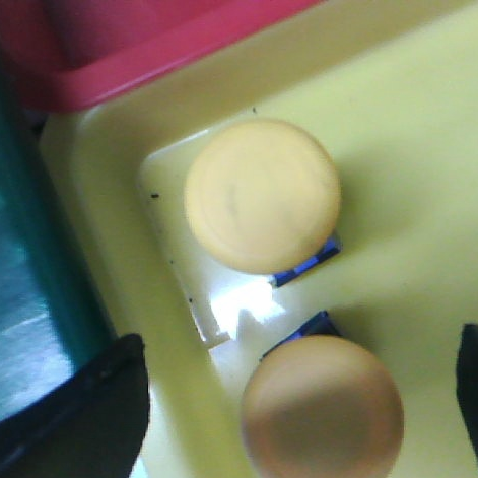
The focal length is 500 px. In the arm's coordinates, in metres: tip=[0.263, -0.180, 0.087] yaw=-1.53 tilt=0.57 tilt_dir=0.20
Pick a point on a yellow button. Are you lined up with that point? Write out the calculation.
Yellow button: at (263, 187)
Spot straight below the gripper: (308, 368)
Offset right in the image ≈ -0.009 m
Offset up in the image ≈ 0.042 m
Image right, in the arm's axes = (cos(yaw), sin(yaw)) = (cos(-1.53), sin(-1.53)) = (0.041, -0.999)
Image up, in the arm's axes = (-sin(yaw), cos(yaw)) = (0.999, 0.041)
Move = offset right × image right + offset up × image up = -0.009 × (0.041, -0.999) + 0.042 × (0.999, 0.041) = (0.042, 0.011) m
Goal = tip + move = (0.263, -0.180) + (0.042, 0.011) = (0.305, -0.169) m
Length of the move = √(0.042² + 0.011²) = 0.043 m
Lined up (within 0.02 m)? 0.043 ≥ 0.02, so no
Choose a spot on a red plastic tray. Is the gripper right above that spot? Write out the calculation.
Red plastic tray: at (75, 53)
Spot straight below the gripper: (308, 368)
Offset right in the image ≈ -0.096 m
Offset up in the image ≈ 0.122 m
Image right, in the arm's axes = (cos(yaw), sin(yaw)) = (cos(-1.53), sin(-1.53)) = (0.041, -0.999)
Image up, in the arm's axes = (-sin(yaw), cos(yaw)) = (0.999, 0.041)
Move = offset right × image right + offset up × image up = -0.096 × (0.041, -0.999) + 0.122 × (0.999, 0.041) = (0.118, 0.101) m
Goal = tip + move = (0.263, -0.180) + (0.118, 0.101) = (0.381, -0.079) m
Length of the move = √(0.118² + 0.101²) = 0.155 m
Lined up (within 0.02 m)? 0.155 ≥ 0.02, so no
